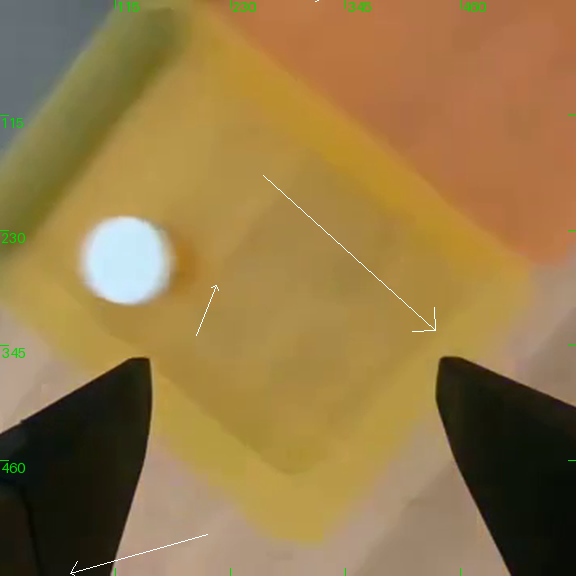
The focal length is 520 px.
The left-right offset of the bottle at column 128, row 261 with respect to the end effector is 7.2 centimeters left.
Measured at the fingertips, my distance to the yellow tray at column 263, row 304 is 21.5 centimeters.
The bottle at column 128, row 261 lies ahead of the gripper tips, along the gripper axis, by 15.5 centimeters.
